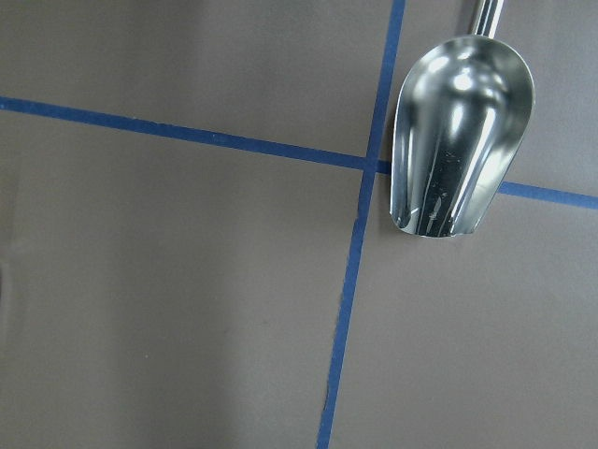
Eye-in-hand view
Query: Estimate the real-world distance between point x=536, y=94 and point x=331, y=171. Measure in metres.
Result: approximately 0.178 metres
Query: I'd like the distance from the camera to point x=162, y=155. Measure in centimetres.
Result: approximately 33.9 centimetres
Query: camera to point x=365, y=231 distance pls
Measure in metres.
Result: approximately 0.349 metres
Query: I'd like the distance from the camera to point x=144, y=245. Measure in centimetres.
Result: approximately 34.2 centimetres
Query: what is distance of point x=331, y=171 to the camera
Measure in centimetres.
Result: approximately 34.5 centimetres
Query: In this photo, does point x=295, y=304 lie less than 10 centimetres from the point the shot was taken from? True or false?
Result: false
